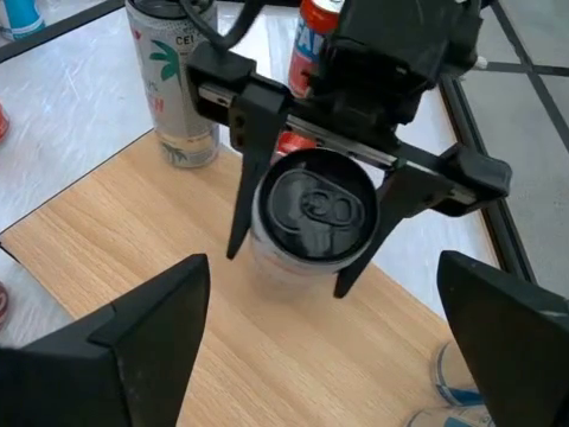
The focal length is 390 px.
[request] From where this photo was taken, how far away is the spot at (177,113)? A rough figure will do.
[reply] Its depth is about 0.29 meters.
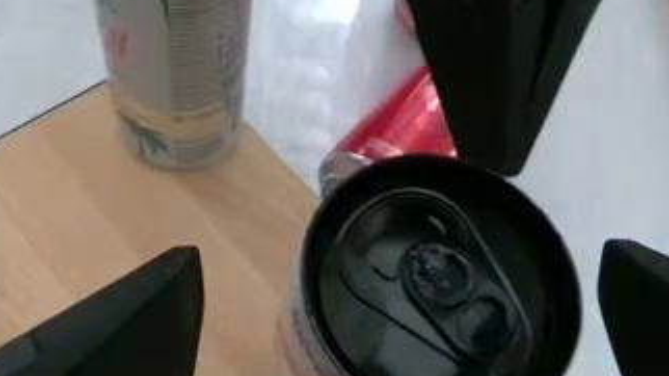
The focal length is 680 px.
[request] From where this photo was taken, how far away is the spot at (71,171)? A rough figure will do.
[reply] Its depth is about 0.30 meters.
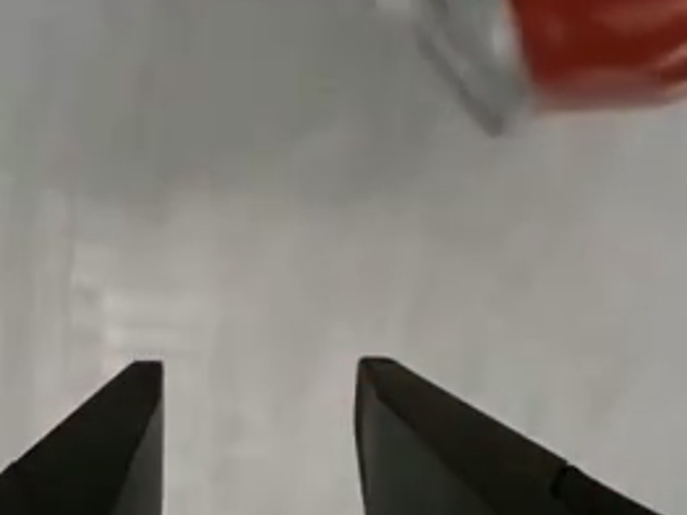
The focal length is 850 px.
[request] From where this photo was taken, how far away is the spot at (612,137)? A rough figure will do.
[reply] Its depth is about 0.15 meters.
